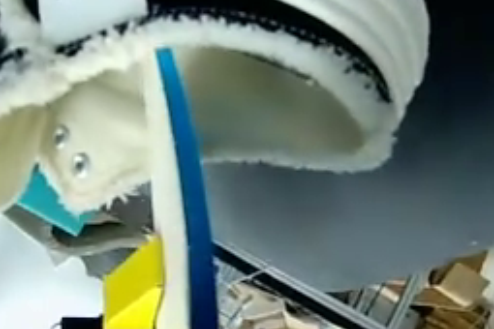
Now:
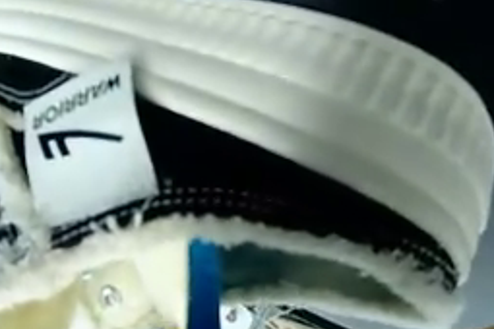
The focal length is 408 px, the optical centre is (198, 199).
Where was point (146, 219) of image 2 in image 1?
[138, 29]
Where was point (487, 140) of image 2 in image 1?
[425, 4]
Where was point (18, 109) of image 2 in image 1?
out of view
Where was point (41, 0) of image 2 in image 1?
out of view
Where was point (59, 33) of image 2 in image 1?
out of view
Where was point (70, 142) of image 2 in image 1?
out of view
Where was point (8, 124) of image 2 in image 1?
out of view
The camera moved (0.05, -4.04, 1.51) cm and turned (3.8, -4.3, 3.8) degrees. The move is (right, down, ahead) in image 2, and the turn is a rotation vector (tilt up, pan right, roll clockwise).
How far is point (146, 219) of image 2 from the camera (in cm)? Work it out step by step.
Match in image 1: (138, 29)
Lens distortion: too large to triangulate
Depth ≈ 8.5 cm
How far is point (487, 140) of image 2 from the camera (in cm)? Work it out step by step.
Match in image 1: (425, 4)
Lens distortion: too large to triangulate
Depth ≈ 7.8 cm
